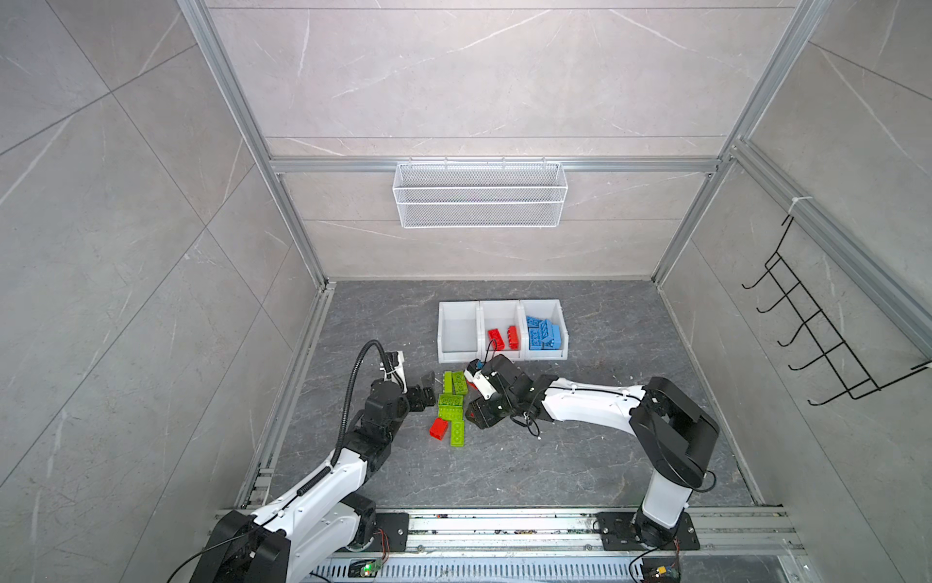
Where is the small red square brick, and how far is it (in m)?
(439, 426), 0.889 m
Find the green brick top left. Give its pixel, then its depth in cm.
(447, 376), 95.6 cm
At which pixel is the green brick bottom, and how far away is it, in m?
(457, 428), 0.892 m
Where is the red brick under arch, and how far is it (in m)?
(513, 332), 1.054 m
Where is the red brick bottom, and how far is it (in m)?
(497, 341), 1.049 m
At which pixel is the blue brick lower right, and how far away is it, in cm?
(541, 334), 102.2 cm
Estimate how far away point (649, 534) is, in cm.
64.8
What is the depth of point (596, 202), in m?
1.047
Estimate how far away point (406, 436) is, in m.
0.888
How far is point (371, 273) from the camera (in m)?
1.253
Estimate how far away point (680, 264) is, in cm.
119.2
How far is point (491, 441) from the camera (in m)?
0.881
